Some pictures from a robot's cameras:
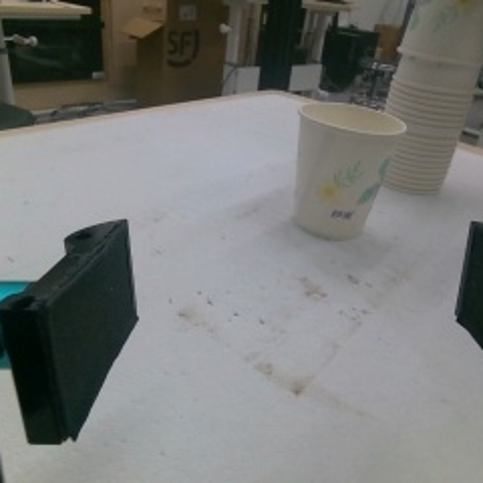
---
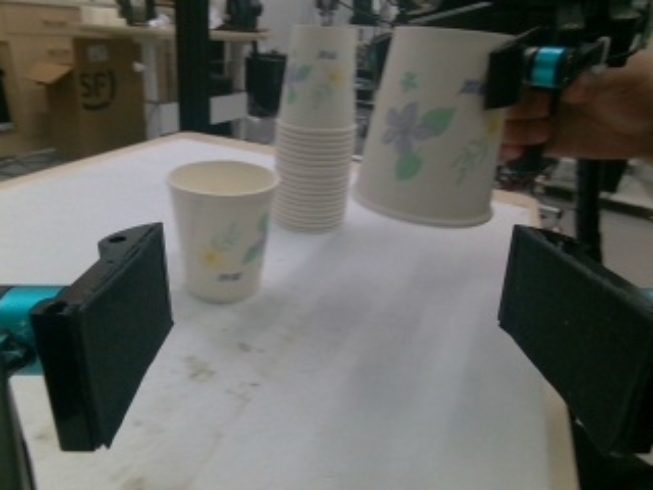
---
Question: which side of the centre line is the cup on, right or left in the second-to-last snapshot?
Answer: right

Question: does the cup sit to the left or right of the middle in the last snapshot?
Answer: left

